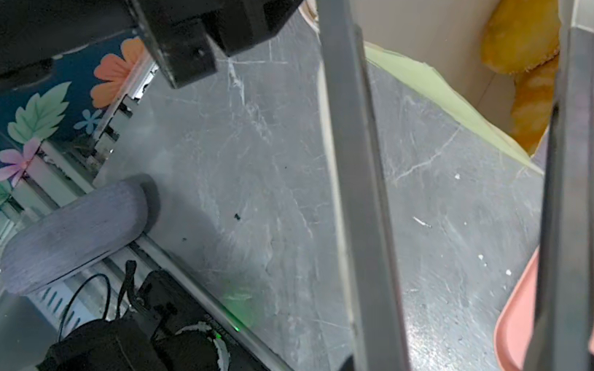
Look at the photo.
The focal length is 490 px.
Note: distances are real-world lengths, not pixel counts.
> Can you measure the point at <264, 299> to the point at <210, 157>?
6.0 inches.
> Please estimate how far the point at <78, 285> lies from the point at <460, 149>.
17.2 inches.
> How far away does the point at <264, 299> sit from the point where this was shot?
21.2 inches.
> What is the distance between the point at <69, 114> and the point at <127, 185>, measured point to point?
6.2 inches.
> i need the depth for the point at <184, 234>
23.5 inches.
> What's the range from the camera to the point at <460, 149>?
17.2 inches.
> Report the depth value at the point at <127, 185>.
23.8 inches.
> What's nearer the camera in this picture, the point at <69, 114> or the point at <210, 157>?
The point at <210, 157>.
